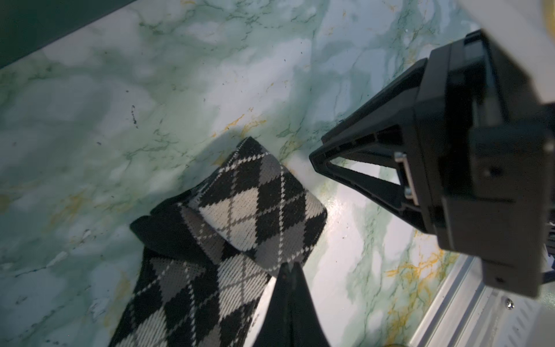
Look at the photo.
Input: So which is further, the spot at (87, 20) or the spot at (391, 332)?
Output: That would be the spot at (391, 332).
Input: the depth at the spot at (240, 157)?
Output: Roughly 11.9 centimeters.
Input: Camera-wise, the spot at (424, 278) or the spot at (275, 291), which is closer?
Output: The spot at (275, 291) is nearer the lens.
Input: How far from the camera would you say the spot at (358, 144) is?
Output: It's 10.7 centimeters away.
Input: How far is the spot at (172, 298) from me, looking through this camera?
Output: Roughly 11.6 centimeters from the viewpoint.
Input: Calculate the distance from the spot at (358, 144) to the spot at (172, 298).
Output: Looks like 13.8 centimeters.
